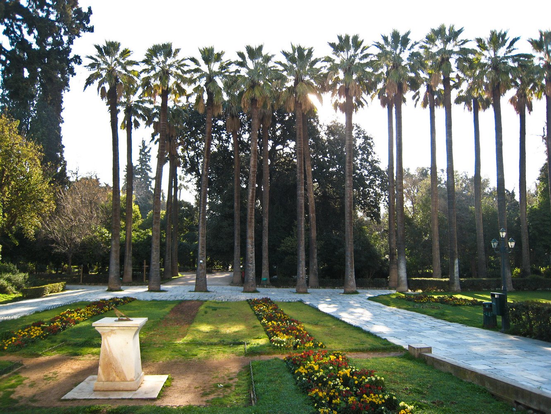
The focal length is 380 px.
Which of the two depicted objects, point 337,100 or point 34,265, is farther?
point 34,265

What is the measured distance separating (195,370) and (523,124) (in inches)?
1338

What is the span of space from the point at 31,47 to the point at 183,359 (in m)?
28.2

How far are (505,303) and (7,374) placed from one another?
14737 mm

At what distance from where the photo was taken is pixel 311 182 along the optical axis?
29.2m

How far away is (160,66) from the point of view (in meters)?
25.6

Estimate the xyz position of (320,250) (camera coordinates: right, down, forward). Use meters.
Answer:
(3.83, 3.71, 32.03)

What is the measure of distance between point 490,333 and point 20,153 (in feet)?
93.1

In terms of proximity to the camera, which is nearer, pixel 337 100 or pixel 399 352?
pixel 399 352

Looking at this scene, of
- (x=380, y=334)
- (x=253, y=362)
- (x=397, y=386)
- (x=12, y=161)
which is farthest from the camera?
(x=12, y=161)

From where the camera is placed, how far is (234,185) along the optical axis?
29016mm

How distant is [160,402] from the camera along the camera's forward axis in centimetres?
657

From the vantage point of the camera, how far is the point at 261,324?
46.0ft

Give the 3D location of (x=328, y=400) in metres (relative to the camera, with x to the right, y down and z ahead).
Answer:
(0.88, 3.23, 6.29)

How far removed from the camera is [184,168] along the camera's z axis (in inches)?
1425

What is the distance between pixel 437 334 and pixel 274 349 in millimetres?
5765

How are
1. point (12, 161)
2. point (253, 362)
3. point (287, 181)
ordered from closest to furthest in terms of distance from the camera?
point (253, 362) < point (12, 161) < point (287, 181)

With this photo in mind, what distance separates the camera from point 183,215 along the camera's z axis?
49.8 meters

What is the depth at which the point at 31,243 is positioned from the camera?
31.9m

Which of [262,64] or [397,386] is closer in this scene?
[397,386]

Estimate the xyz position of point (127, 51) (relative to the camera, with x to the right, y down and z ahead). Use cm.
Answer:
(-988, -1036, 2509)

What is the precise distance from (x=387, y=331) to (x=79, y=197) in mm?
28431

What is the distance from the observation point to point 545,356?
9414 millimetres
